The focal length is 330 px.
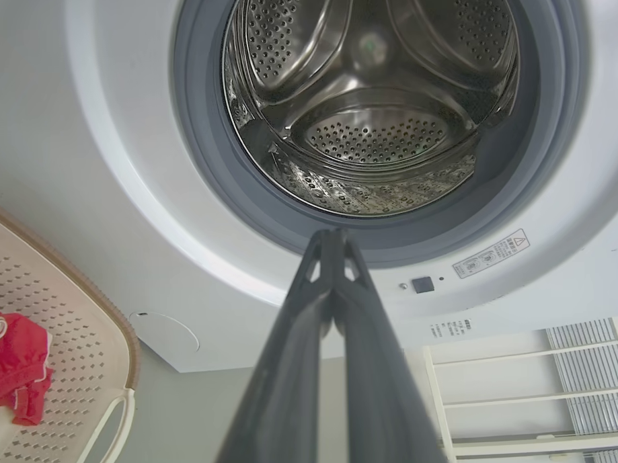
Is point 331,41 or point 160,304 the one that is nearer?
point 160,304

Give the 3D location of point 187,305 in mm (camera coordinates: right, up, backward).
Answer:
(-166, -101, -472)

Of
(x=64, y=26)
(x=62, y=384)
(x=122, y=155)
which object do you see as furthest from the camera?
(x=62, y=384)

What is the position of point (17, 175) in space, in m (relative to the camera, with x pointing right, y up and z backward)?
(-0.325, 0.062, -0.384)

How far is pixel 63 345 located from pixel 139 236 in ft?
0.564

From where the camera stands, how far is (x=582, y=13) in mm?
207

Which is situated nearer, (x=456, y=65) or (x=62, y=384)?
(x=62, y=384)

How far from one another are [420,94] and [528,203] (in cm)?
41.6

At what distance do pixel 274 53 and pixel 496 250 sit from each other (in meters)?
0.546

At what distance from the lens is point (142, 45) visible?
0.944ft

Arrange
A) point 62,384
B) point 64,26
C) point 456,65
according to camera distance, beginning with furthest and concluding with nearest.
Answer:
1. point 456,65
2. point 62,384
3. point 64,26

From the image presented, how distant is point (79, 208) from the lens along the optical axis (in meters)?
0.396

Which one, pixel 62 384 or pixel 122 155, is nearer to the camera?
pixel 122 155

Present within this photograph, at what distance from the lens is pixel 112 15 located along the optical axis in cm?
27.7

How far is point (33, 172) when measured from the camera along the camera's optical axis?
1.234ft

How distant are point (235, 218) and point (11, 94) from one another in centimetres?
23.9

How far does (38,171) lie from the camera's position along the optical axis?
37.3 centimetres

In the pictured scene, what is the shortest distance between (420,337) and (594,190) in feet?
0.836

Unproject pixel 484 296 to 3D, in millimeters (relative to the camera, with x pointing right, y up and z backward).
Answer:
(201, -75, -368)

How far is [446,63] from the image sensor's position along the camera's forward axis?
0.585m

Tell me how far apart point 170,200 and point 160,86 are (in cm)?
12.6

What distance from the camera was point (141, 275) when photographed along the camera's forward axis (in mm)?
449

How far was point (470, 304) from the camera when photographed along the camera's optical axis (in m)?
0.375
